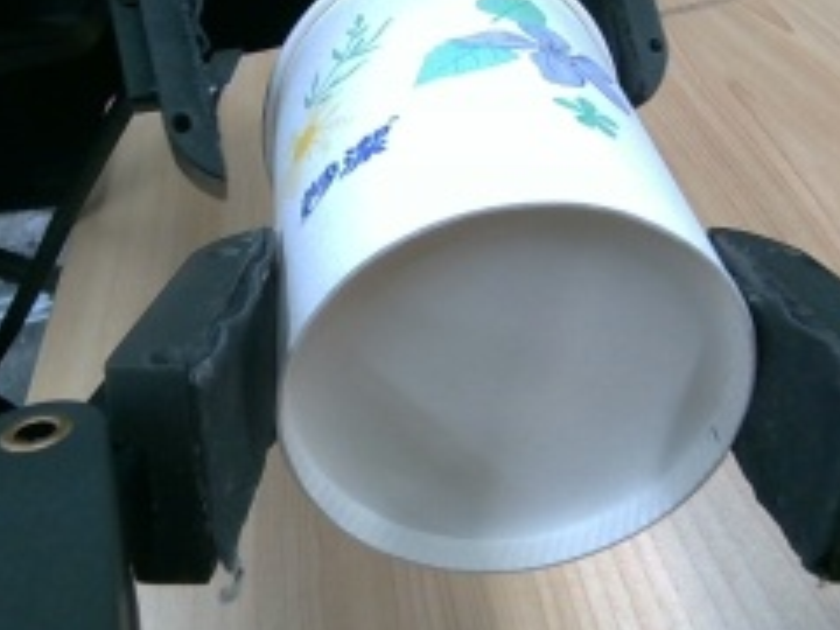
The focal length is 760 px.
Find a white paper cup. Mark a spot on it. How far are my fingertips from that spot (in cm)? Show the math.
Where the fingertips would meet: pixel (489, 289), depth ≈ 11.2 cm
White paper cup: pixel (519, 365), depth ≈ 8.1 cm
Forward = object depth − fingertip depth = 8.1 − 11.2 = -3.1 cm
Right of the fingertips ≈ 0.1 cm
Down from the fingertips ≈ 0.6 cm
Total distance = √(forward² + right² + down²) = √((-3.1)² + 0.1² + 0.6²) = 3.2 cm
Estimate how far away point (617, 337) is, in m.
0.080
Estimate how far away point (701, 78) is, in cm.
40.4
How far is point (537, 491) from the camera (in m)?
0.087
